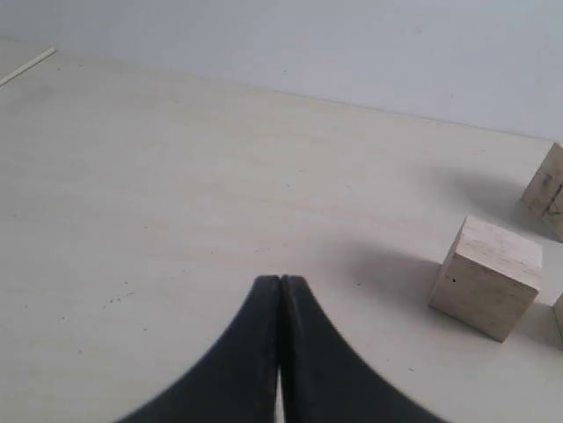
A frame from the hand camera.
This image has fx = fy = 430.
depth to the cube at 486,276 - 30.8 cm
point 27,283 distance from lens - 32.0 cm
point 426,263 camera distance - 38.9 cm
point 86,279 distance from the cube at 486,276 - 29.2 cm
